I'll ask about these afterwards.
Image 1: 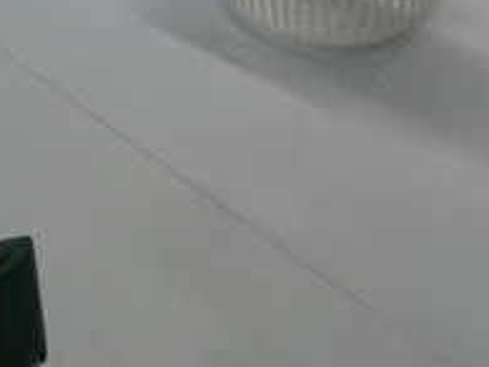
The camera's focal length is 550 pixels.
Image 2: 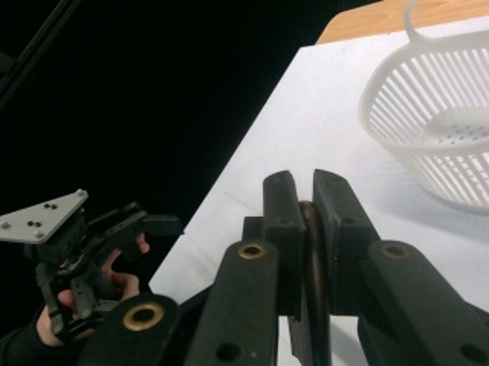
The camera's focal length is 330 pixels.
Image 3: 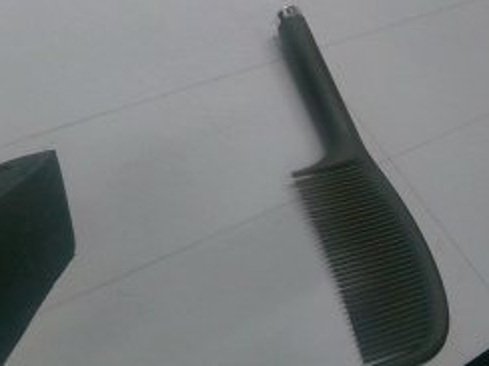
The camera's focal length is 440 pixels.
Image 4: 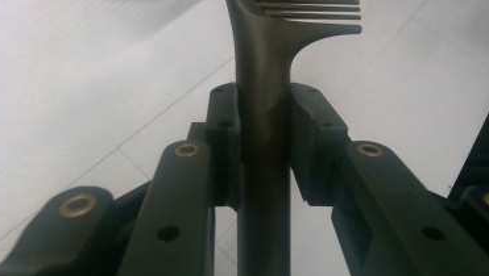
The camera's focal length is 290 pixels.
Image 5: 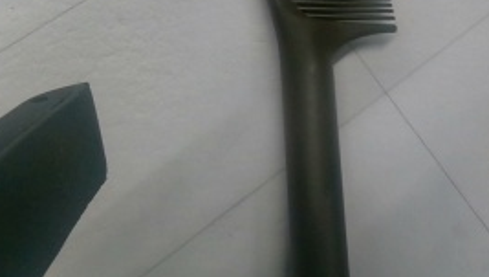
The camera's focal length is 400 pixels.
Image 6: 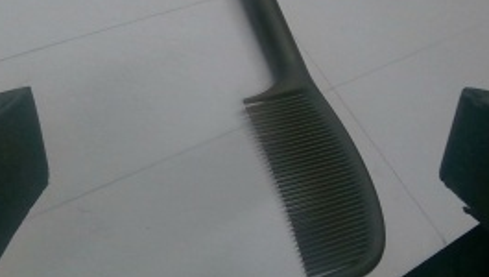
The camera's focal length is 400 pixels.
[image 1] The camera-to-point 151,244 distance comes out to twenty-three centimetres.
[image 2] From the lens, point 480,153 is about eighteen centimetres away.
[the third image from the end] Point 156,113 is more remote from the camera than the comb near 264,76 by twelve centimetres.
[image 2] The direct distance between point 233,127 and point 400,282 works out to one hundred twenty-four centimetres.
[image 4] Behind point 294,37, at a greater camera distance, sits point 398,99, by sixteen centimetres.
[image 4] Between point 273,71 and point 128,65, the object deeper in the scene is point 128,65.
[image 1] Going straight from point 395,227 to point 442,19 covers thirteen centimetres.
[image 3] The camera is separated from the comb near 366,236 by twenty-two centimetres.
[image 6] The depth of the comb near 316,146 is twenty-three centimetres.
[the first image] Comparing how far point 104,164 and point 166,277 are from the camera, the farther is point 104,164.
